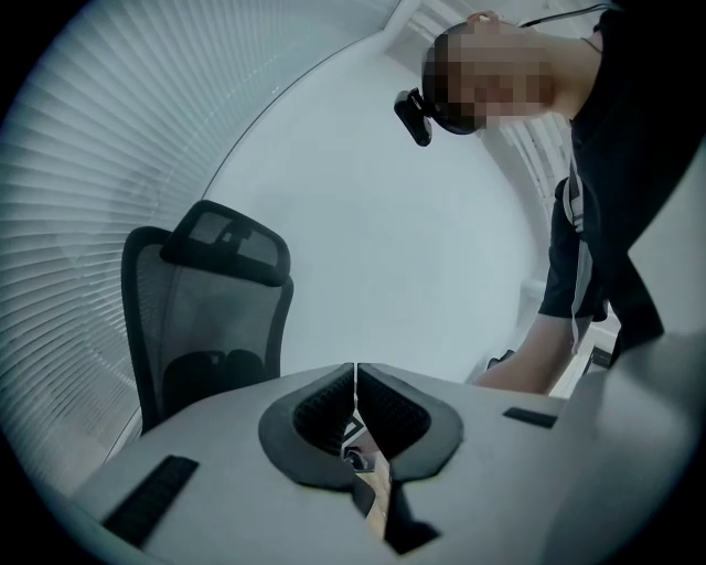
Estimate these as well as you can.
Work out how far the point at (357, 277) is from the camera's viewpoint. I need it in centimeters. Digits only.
74
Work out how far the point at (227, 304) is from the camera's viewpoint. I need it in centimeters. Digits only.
40
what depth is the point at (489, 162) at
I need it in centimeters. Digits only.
106
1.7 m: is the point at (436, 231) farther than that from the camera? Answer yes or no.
no
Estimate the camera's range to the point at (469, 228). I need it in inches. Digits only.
40
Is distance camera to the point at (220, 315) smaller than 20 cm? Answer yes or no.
no
